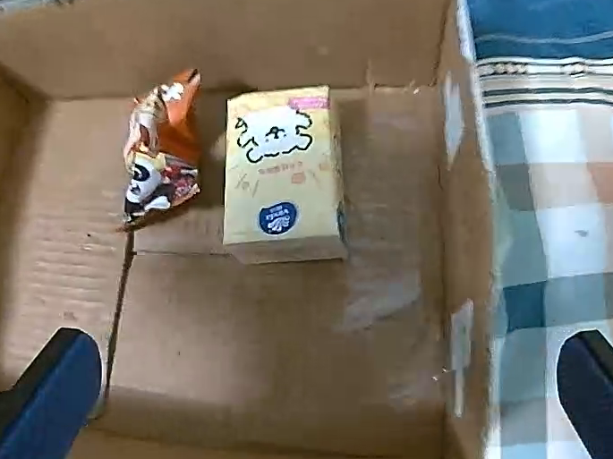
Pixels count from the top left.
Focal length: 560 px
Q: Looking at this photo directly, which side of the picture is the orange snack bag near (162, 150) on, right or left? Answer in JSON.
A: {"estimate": "left"}
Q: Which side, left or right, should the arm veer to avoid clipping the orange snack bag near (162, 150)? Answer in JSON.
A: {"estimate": "right"}
